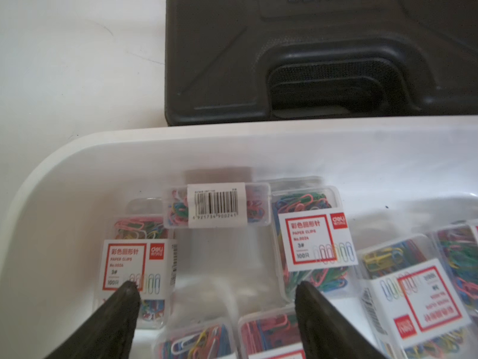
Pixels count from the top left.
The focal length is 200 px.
how far left or right do the fingers have to go to be in line with the labelled box at <317, 245>
Report lengths in millimetres.
66 mm right

Along the gripper's pointing direction, would the barcoded box at <217, 205> lie beyond a 80 mm advance? Answer yes or no.
no

How far left/right must the TCP travel to sit in line with the corner box at <135, 267> in millimetres?
56 mm left

For the fingers to point straight at the barcoded box at <217, 205>, how much horizontal and vertical travel is needed in millimetres?
1 mm left, 21 mm up

In gripper-forward terms, how far away is the corner box at <135, 267> from the tips in millimetres?
approximately 33 mm

How far from the camera would you say the labelled box at <317, 245> is in millimetres?
approximately 133 mm

